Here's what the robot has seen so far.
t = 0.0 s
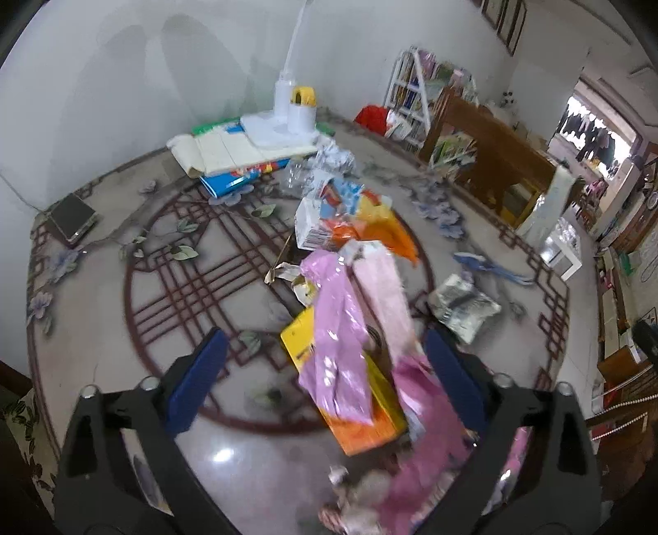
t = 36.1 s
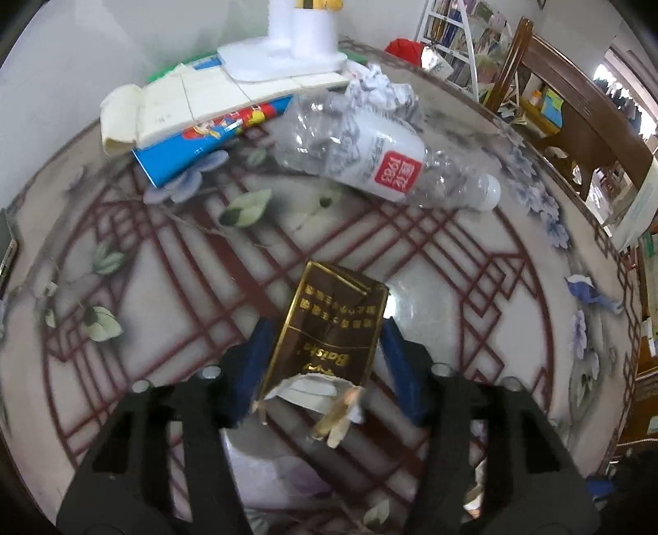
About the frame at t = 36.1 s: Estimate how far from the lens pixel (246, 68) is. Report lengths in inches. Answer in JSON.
{"value_in": 8.5}

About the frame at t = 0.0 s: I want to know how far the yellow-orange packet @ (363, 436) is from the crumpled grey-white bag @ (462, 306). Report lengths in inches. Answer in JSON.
{"value_in": 7.7}

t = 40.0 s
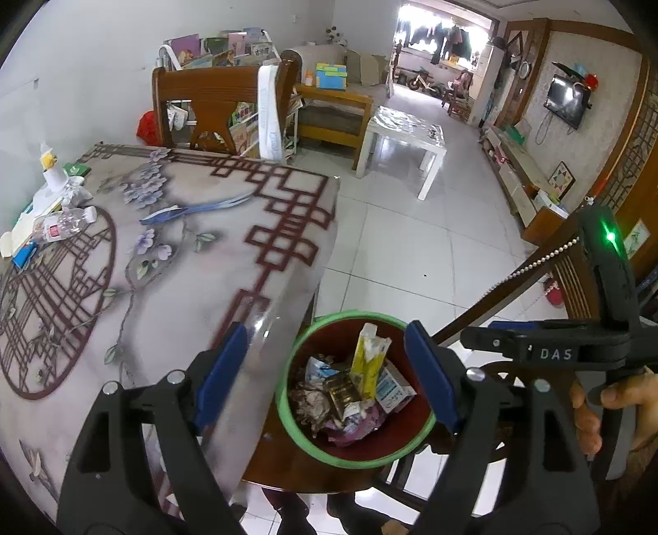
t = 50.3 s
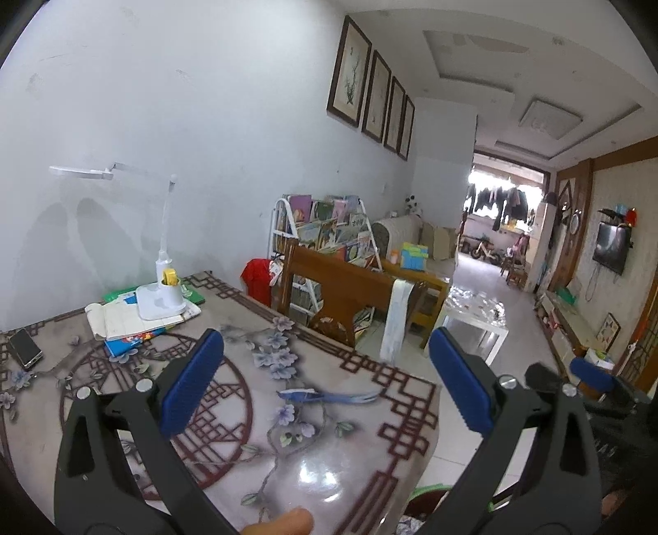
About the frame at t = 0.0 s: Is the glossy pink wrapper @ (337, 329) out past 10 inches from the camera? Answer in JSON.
{"value": false}

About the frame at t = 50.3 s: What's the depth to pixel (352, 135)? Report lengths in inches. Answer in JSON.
{"value_in": 63.5}

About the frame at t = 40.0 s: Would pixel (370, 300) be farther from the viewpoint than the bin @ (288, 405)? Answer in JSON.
{"value": true}

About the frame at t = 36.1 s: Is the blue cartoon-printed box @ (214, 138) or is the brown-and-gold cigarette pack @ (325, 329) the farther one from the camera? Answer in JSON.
{"value": "blue cartoon-printed box"}

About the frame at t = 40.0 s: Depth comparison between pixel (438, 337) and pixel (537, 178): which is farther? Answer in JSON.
{"value": "pixel (537, 178)"}

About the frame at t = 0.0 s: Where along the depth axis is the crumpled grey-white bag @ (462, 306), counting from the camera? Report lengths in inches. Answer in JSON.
{"value_in": 10.8}

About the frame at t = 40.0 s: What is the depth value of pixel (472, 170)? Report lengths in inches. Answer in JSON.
{"value_in": 88.6}

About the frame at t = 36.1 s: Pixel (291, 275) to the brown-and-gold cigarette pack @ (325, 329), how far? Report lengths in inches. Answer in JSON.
{"value_in": 1.6}

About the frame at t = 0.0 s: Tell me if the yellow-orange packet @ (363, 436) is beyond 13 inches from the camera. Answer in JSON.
{"value": false}

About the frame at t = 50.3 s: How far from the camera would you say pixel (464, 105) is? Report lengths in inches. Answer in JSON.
{"value_in": 97.0}

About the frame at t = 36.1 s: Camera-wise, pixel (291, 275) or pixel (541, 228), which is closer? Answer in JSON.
{"value": "pixel (291, 275)"}

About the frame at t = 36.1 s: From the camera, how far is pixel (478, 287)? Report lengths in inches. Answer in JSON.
{"value_in": 6.1}

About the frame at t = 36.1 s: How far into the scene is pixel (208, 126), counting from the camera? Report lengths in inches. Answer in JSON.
{"value_in": 7.2}

